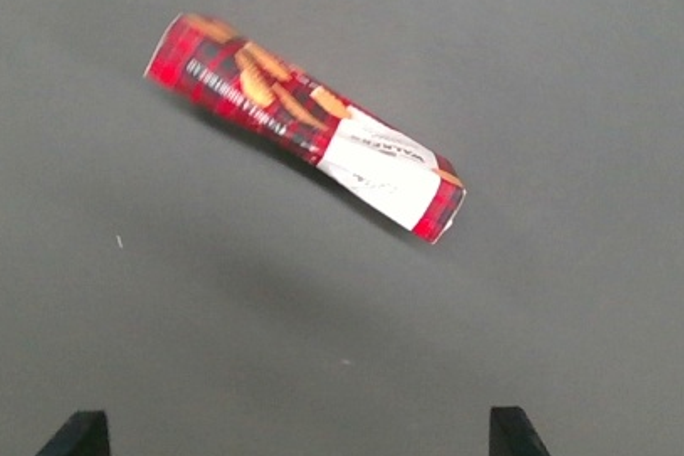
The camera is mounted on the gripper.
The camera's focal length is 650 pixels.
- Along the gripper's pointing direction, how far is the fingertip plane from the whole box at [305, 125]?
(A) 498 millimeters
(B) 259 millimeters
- (B) 259 millimeters
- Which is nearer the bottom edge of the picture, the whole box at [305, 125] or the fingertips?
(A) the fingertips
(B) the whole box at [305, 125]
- (A) the fingertips
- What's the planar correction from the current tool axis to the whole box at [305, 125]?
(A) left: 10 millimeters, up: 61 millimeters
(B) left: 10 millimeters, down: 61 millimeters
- (A) left: 10 millimeters, up: 61 millimeters
